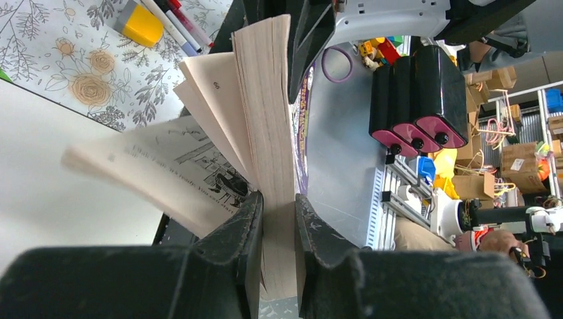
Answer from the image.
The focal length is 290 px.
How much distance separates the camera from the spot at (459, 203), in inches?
It's about 35.1 in away.
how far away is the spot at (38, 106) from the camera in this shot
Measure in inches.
Approximately 12.2 in.
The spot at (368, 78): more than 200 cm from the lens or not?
nope
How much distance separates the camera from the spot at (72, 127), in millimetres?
Around 326 mm.
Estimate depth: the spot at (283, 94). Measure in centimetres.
Maybe 12.8 cm.
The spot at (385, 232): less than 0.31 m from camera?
nope
